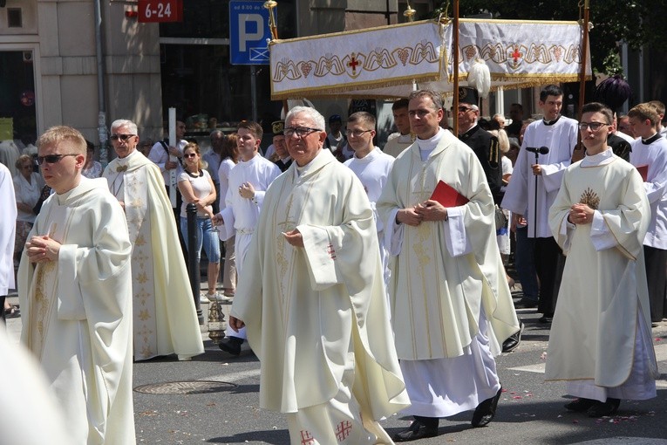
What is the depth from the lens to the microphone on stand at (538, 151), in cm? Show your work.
Edge pixels: (526, 150), (548, 149)
Actual size across the line of sight ≈ 21.7 cm
Apparent size = √((548 − 526)² + (150 − 149)²) = 22 px
Focal length ≈ 1150 px
Distance = focal length × actual size ÷ apparent size = 1150 × 21.7 ÷ 22 = 1134.3 cm
